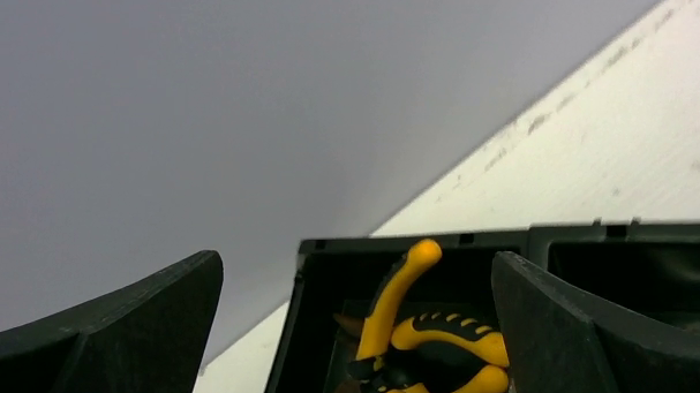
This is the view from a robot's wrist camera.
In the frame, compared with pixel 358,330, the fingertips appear higher.
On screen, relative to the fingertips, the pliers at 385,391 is lower.
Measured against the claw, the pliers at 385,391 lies right.
